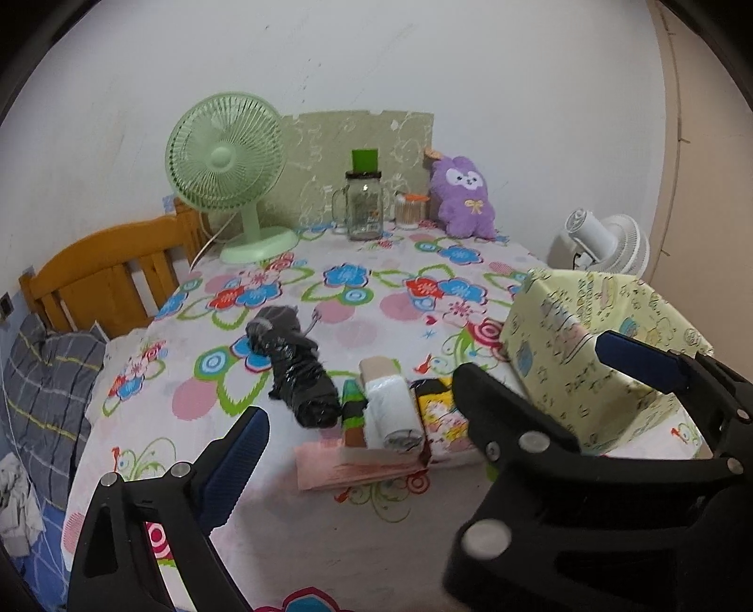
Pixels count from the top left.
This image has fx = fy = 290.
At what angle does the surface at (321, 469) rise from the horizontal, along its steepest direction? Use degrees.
7
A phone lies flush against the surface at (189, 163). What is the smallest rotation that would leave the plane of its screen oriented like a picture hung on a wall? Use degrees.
2
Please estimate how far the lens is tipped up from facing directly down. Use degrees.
57
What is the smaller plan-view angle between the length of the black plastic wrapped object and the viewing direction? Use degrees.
31
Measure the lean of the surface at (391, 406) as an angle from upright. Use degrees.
81
